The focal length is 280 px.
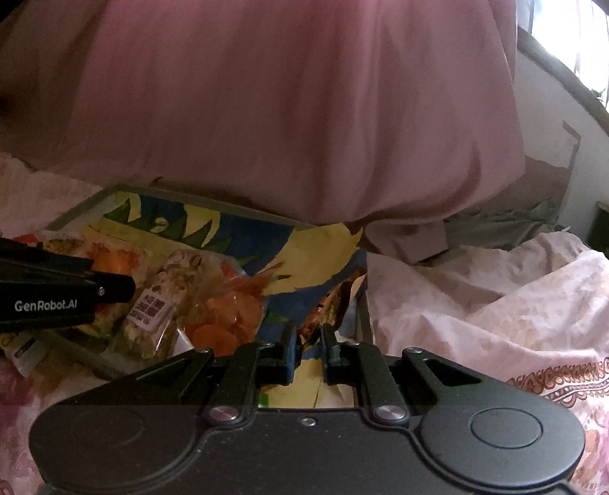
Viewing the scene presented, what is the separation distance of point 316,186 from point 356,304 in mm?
221

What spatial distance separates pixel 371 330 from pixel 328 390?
0.194 feet

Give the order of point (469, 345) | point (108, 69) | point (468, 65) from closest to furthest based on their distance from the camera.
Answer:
point (469, 345), point (468, 65), point (108, 69)

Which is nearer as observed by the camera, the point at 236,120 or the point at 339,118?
the point at 339,118

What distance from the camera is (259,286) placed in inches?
9.56

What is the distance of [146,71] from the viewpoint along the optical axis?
38.5 cm

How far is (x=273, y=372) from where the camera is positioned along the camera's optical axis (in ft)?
0.303

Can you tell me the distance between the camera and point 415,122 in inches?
13.49

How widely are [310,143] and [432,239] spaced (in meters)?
0.254

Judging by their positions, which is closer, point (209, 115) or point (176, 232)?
point (176, 232)

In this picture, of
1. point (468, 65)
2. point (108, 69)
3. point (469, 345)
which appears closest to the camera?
point (469, 345)

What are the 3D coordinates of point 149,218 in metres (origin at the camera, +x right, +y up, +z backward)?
(-0.216, 0.060, -0.340)

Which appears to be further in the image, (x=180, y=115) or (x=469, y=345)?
(x=180, y=115)

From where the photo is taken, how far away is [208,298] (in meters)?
0.199

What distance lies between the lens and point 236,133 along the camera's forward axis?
429 mm

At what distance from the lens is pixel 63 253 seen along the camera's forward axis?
19.9 centimetres

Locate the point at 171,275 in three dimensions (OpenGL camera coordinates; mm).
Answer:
(-115, -11, -221)

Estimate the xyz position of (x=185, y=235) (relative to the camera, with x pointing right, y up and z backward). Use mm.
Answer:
(-155, 35, -333)

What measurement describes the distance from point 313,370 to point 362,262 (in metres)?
0.134

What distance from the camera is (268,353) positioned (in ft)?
0.321

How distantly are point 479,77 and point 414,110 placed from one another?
133mm

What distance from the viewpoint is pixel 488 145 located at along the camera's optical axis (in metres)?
0.335

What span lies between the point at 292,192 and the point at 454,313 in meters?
0.291
